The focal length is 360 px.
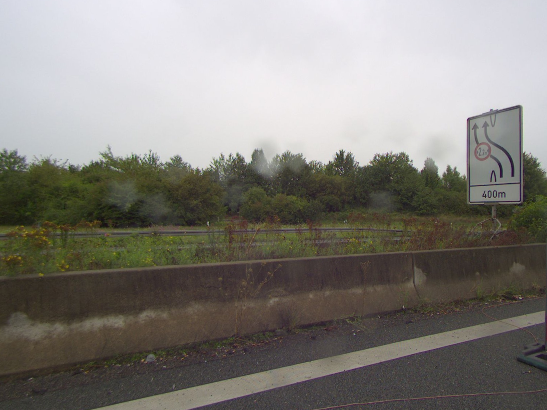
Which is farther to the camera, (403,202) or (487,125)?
(403,202)

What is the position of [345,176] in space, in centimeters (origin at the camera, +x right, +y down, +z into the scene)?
(1307, -493, 6461)

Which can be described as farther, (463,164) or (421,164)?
(421,164)

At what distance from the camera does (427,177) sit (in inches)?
2529

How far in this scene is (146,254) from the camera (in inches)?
170

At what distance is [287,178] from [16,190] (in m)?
39.1

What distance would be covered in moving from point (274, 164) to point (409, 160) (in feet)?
83.8

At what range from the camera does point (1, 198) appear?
35.2m

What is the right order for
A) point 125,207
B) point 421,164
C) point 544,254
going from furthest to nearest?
point 421,164, point 125,207, point 544,254

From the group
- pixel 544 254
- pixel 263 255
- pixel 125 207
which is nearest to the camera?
pixel 544 254

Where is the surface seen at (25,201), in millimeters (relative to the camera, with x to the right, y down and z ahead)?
(-24766, -332, 36200)

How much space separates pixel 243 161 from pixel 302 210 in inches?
1165

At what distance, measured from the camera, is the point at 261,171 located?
66.3 metres

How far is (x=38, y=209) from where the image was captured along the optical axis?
33.6 metres

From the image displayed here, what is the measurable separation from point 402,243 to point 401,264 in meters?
1.21

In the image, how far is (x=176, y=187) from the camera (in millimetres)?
33980

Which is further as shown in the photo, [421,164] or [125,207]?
[421,164]

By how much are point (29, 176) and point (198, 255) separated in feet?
131

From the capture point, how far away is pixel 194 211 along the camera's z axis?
116 ft

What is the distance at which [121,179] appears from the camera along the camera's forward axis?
3319 cm

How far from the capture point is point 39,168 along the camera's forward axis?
37.8 m

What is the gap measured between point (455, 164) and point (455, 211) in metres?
57.5

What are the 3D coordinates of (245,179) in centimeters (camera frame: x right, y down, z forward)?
(-516, -458, 6586)
